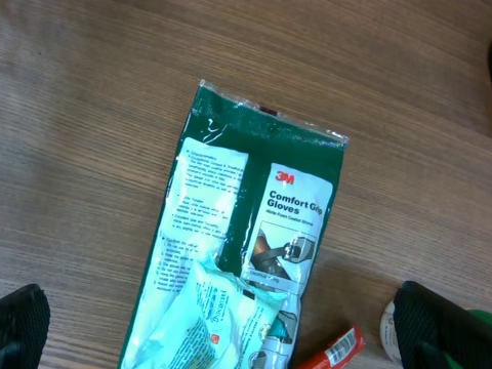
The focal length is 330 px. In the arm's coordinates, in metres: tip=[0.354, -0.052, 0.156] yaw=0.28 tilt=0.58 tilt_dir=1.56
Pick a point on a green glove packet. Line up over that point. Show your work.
Green glove packet: at (242, 255)
Spot straight below the gripper: (181, 251)
Error right in the picture: about 0.047 m
Error up in the picture: about -0.003 m
Picture right, in the arm's axes = (cos(yaw), sin(yaw)) = (cos(0.28), sin(0.28)) = (0.961, 0.276)
Picture up, in the arm's axes = (-sin(yaw), cos(yaw)) = (-0.276, 0.961)
Move = error right * picture right + error up * picture up = 0.047 * (0.961, 0.276) + (-0.003) * (-0.276, 0.961) = (0.046, 0.010) m
New position = tip + move = (0.354, -0.052) + (0.046, 0.010) = (0.400, -0.042) m
Distance to move = sqrt(0.046^2 + 0.010^2) = 0.047 m
Already lined up (within 0.02 m)? 0.047 >= 0.02, so no
